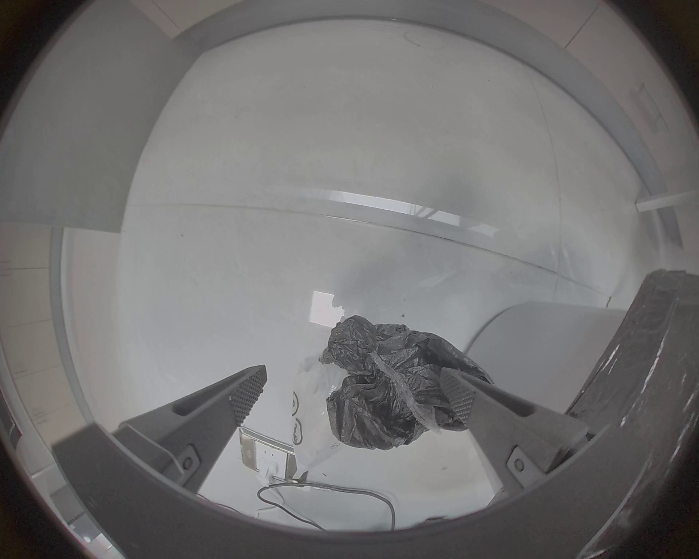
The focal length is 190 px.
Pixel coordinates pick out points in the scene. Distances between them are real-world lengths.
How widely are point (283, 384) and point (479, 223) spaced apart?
0.406 meters

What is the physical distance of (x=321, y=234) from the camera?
0.919 ft

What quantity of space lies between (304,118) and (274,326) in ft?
1.156

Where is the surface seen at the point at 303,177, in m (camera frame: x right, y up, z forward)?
(-0.071, 0.160, 0.267)

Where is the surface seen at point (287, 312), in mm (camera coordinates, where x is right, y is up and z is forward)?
(-98, -51, 289)

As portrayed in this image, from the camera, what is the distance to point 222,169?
268 millimetres

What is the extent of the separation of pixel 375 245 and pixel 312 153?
0.589 feet

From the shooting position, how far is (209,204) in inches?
11.13

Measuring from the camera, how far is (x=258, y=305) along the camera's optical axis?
0.294 meters

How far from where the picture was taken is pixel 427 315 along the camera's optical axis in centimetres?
26.9

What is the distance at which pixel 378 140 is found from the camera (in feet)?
0.826

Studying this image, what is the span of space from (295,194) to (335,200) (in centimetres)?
6.6

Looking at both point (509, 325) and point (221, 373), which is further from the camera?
point (221, 373)

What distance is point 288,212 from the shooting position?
0.279m

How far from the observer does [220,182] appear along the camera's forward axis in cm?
27.3

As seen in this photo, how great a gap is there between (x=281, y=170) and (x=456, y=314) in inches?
14.01

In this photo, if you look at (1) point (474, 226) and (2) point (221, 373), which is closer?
(1) point (474, 226)

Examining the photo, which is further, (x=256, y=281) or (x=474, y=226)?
(x=256, y=281)

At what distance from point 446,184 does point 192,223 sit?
0.455 metres

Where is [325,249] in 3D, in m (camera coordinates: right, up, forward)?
(-0.036, 0.046, 0.282)

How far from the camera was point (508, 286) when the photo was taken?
24.9 cm
